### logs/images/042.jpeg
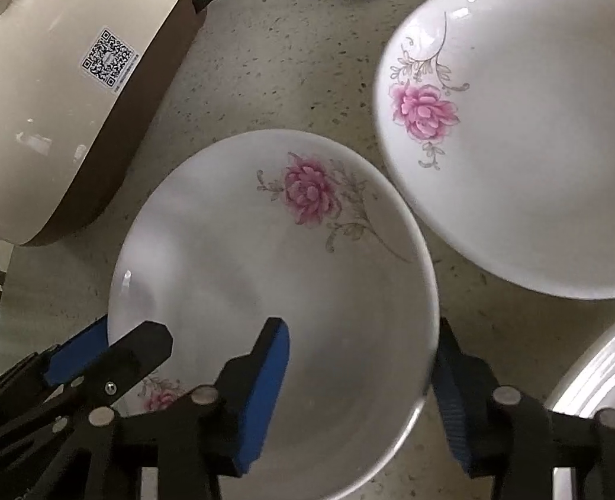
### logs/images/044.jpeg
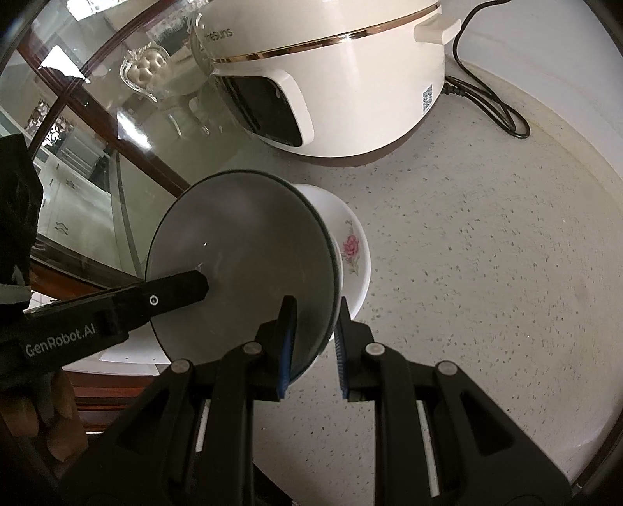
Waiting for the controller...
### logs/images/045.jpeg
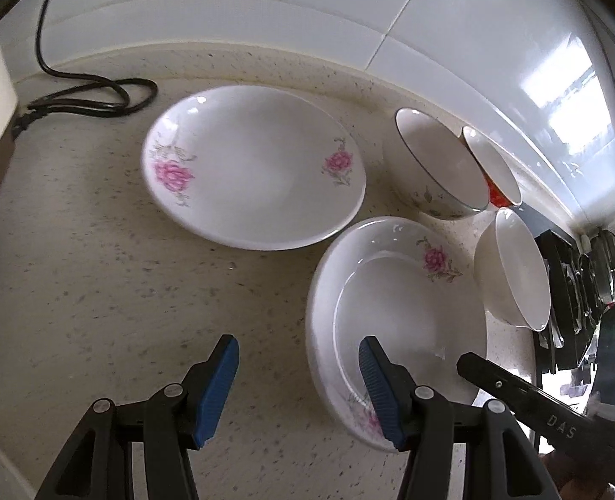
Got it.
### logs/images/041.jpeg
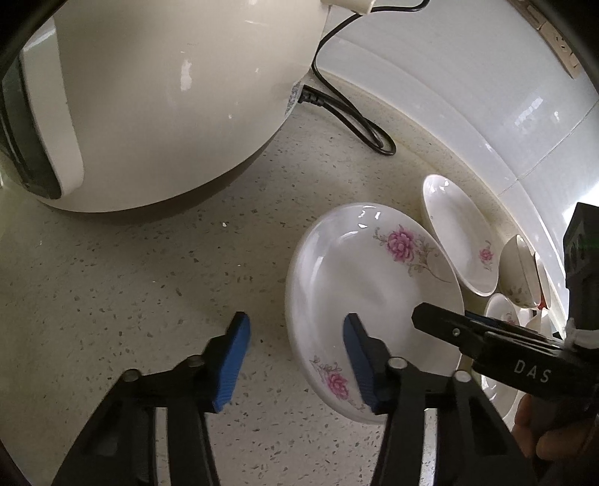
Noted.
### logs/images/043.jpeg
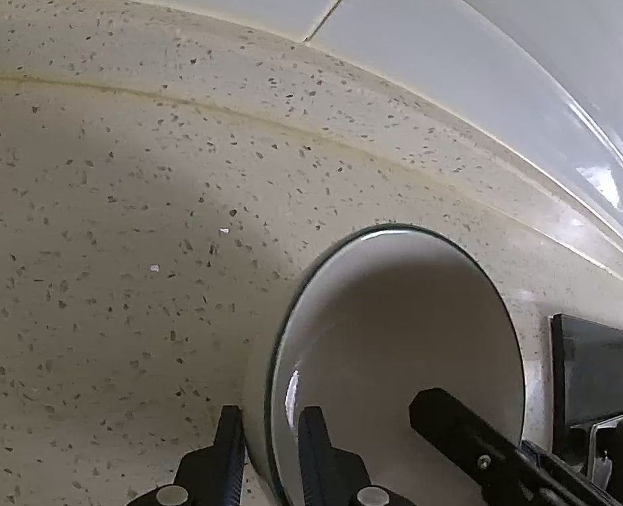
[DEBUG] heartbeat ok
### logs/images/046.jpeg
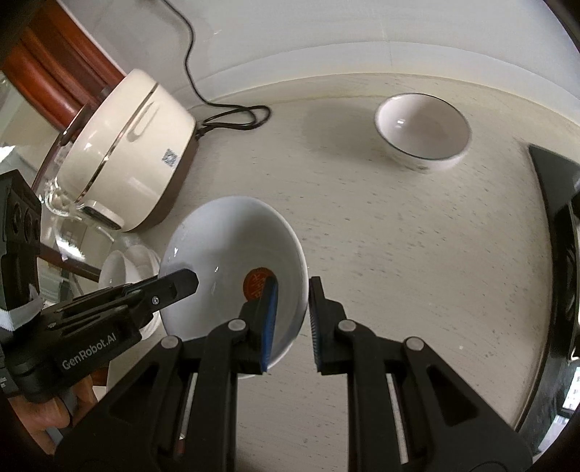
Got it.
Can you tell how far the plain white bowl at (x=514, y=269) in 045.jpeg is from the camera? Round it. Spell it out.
Twenty-one centimetres.
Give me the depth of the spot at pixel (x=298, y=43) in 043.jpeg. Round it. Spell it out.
Sixteen centimetres.
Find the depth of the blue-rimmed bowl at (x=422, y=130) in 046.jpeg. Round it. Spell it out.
Twenty-three centimetres.
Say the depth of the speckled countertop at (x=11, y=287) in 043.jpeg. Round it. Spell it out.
Eleven centimetres.
